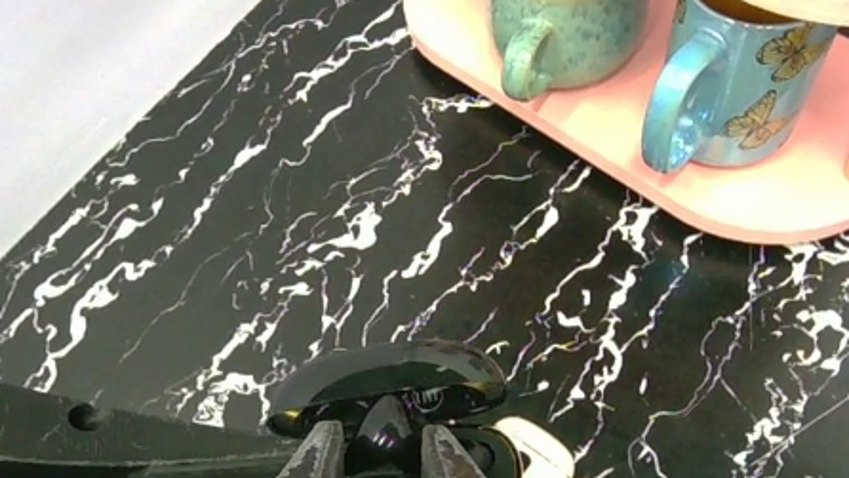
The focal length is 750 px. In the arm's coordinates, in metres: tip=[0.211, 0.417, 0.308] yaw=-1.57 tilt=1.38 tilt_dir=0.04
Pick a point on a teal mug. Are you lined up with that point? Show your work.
Teal mug: at (566, 23)
Going straight down, the gripper lands at: (383, 448)
Gap right in the picture ≈ 0.075 m
Gap up in the picture ≈ 0.340 m
Picture right, in the arm's axes = (cos(yaw), sin(yaw)) = (cos(-1.57), sin(-1.57)) = (0.001, -1.000)
Picture up, in the arm's axes = (-sin(yaw), cos(yaw)) = (1.000, 0.001)
Move = gap right × picture right + gap up × picture up = 0.075 × (0.001, -1.000) + 0.340 × (1.000, 0.001) = (0.340, -0.075) m
Target = tip + move = (0.211, 0.417) + (0.340, -0.075) = (0.551, 0.342) m
Length of the move = √(0.340² + (-0.075)²) = 0.348 m
Lined up (within 0.02 m)? 0.348 ≥ 0.02, so no
